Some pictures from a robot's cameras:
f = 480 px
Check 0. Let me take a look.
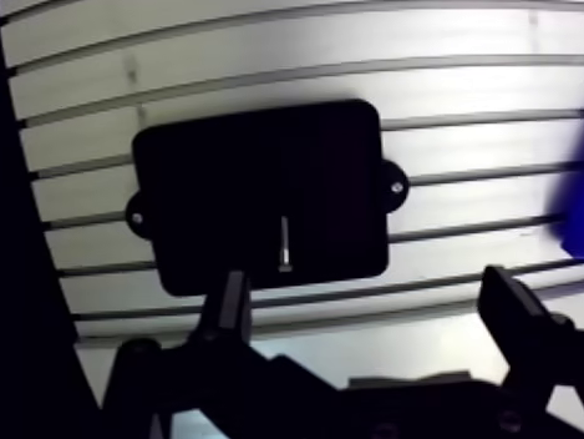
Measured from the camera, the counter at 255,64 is 36.7 cm away.
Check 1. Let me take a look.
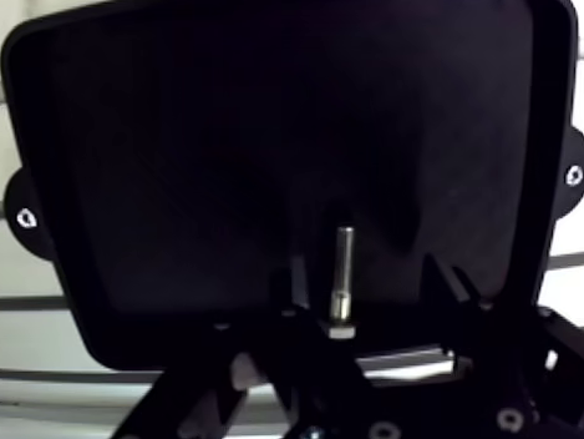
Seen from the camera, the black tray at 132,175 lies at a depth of 16.6 cm.
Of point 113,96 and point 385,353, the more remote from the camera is point 385,353.
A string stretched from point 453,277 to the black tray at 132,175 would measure 11.8 cm.
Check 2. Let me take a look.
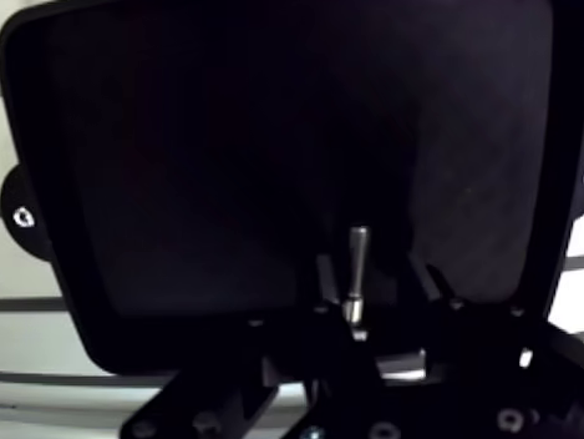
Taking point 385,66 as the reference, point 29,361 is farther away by 6.5 cm.
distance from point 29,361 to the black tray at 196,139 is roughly 15.3 cm
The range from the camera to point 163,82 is 14.5 cm.
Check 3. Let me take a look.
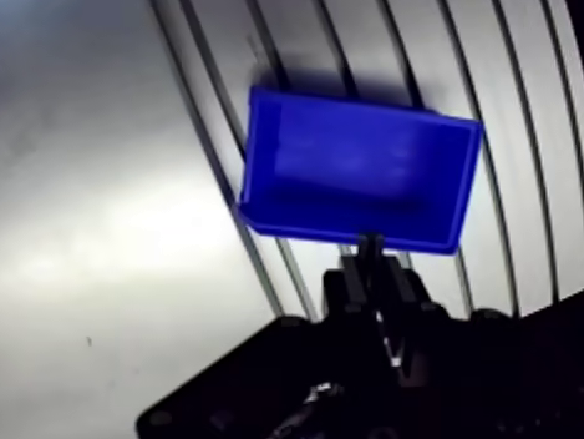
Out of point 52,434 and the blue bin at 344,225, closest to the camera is the blue bin at 344,225.
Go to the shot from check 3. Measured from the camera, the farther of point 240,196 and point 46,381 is point 46,381.
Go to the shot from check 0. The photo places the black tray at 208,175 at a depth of 38.4 cm.
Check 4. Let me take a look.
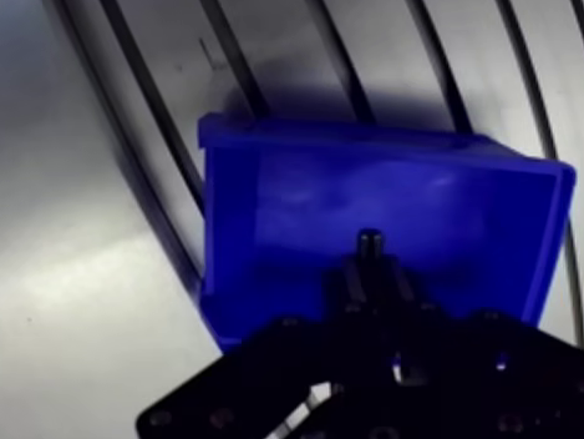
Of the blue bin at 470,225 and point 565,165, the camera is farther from the blue bin at 470,225.
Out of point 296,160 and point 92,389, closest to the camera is point 296,160.
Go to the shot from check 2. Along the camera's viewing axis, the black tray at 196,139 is 15.5 cm out.
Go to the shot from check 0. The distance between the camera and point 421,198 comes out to 40.4 cm.
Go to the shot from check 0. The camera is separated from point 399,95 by 37.5 cm.
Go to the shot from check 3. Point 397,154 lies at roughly 39.9 cm from the camera.
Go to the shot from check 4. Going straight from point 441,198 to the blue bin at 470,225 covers 2.5 cm.
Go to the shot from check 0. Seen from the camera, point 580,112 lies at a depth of 38.3 cm.
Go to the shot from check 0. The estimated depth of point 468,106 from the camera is 37.7 cm.
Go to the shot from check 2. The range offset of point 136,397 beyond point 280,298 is 3.5 cm.
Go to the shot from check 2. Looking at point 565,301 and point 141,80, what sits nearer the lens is point 141,80.
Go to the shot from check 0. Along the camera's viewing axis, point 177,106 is 37.9 cm out.
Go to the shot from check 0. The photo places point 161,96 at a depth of 38.1 cm.
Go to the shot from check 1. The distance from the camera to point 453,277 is 15.3 cm.
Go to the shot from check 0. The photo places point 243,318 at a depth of 13.9 cm.
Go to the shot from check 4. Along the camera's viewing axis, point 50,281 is 26.9 cm out.
